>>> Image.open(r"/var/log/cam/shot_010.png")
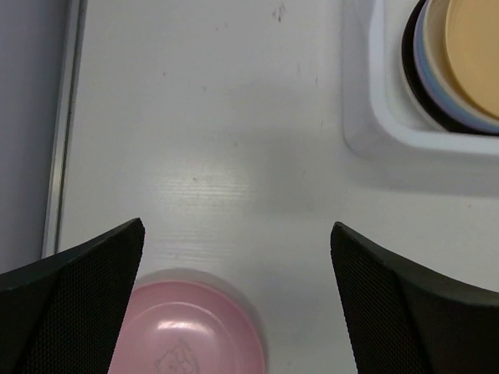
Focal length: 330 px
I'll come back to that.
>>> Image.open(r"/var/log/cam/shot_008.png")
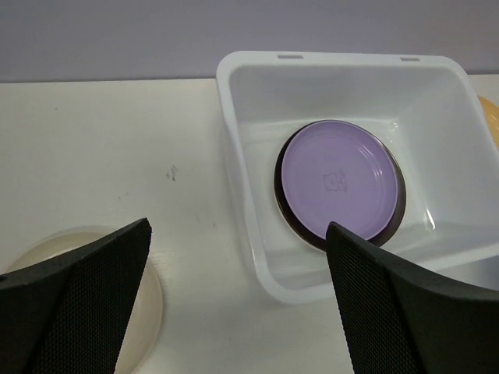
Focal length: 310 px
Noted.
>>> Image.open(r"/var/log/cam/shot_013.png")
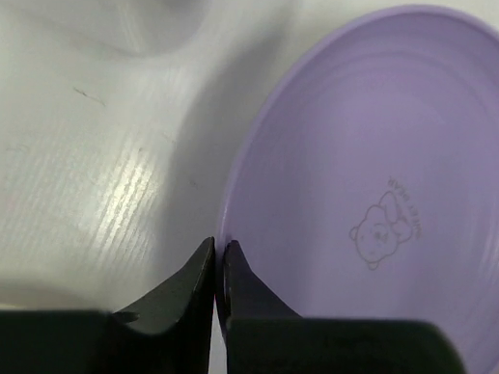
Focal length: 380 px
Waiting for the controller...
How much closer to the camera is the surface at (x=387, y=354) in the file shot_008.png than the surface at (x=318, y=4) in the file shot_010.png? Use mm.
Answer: 347
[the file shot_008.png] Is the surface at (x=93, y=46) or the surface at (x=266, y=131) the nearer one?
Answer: surface at (x=93, y=46)
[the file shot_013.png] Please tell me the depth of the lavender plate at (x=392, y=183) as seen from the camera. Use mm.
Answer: 189
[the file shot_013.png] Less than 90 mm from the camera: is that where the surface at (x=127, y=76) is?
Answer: Nope
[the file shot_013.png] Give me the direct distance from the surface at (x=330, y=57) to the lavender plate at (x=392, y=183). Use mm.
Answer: 68
